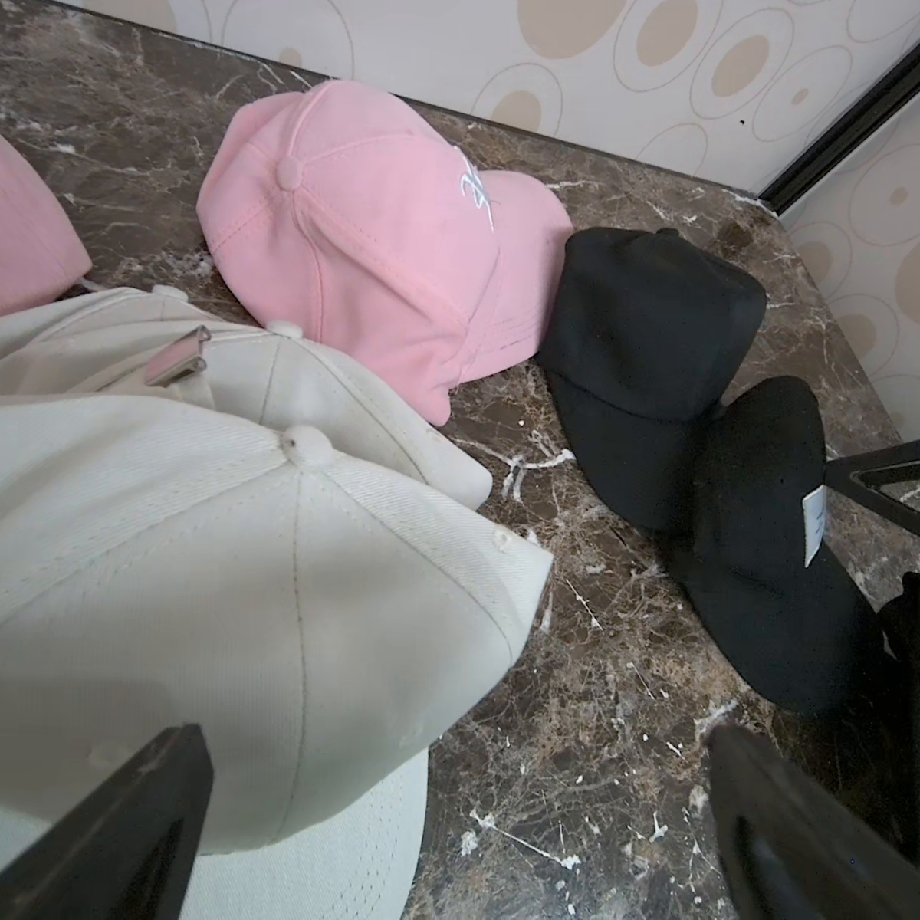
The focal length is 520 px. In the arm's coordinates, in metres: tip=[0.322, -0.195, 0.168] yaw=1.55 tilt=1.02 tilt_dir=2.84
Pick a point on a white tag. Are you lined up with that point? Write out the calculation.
White tag: at (815, 503)
Going straight down, the gripper lands at: (387, 749)
Offset right in the image ≈ 0.278 m
Offset up in the image ≈ 0.126 m
Image right, in the arm's axes = (cos(yaw), sin(yaw)) = (cos(1.55), sin(1.55)) = (0.021, 1.000)
Image up, in the arm's axes = (-sin(yaw), cos(yaw)) = (-1.000, 0.021)
Move = offset right × image right + offset up × image up = 0.278 × (0.021, 1.000) + 0.126 × (-1.000, 0.021) = (-0.120, 0.281) m
New position = tip + move = (0.322, -0.195) + (-0.120, 0.281) = (0.202, 0.086) m
Distance to move = √((-0.120)² + 0.281²) = 0.306 m
Lined up (within 0.02 m)? 0.306 ≥ 0.02, so no
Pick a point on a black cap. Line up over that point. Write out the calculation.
Black cap: at (656, 317)
Going straight down, the gripper lands at: (387, 749)
Offset right in the image ≈ 0.186 m
Offset up in the image ≈ 0.238 m
Image right, in the arm's axes = (cos(yaw), sin(yaw)) = (cos(1.55), sin(1.55)) = (0.021, 1.000)
Image up, in the arm's axes = (-sin(yaw), cos(yaw)) = (-1.000, 0.021)
Move = offset right × image right + offset up × image up = 0.186 × (0.021, 1.000) + 0.238 × (-1.000, 0.021) = (-0.234, 0.191) m
New position = tip + move = (0.322, -0.195) + (-0.234, 0.191) = (0.088, -0.004) m
Distance to move = √((-0.234)² + 0.191²) = 0.302 m
Lined up before moving (within 0.02 m)? 0.302 ≥ 0.02, so no
